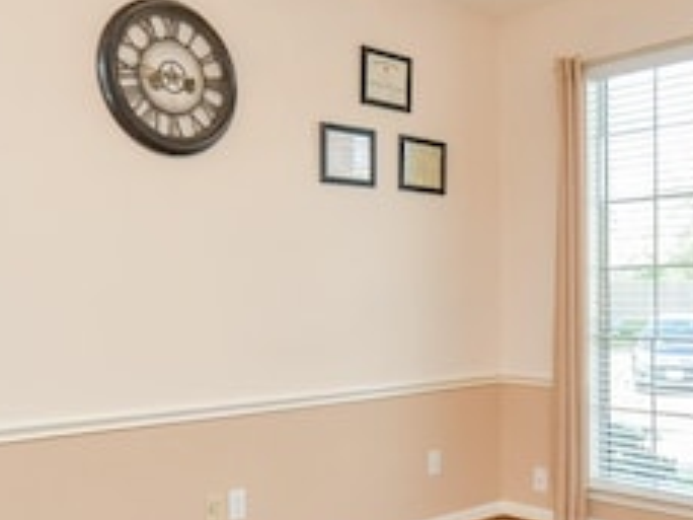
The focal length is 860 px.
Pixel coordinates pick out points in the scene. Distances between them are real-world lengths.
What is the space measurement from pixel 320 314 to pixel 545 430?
146 cm

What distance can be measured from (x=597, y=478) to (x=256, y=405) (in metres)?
1.83

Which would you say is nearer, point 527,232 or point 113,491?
point 113,491

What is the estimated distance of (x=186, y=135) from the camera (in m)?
3.35

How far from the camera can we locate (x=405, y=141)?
422cm

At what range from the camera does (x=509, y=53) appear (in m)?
4.70

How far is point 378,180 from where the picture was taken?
410 cm

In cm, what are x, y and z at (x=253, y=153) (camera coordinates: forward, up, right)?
(360, 44, -38)

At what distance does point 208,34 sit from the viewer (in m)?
3.44

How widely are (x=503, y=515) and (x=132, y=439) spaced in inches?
90.3

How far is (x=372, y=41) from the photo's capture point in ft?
13.4

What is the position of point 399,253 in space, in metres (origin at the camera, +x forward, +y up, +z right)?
(4.20, 0.03, 0.27)

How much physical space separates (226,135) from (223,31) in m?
0.42

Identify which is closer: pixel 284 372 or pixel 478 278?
pixel 284 372

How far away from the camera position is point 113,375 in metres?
3.17

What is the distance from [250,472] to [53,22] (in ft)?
6.19

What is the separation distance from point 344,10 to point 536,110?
1231mm

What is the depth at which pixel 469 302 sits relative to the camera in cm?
454

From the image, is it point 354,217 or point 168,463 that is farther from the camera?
point 354,217

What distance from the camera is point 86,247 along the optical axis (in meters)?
3.11

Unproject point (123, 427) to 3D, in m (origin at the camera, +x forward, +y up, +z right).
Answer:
(3.17, -0.62, -0.81)
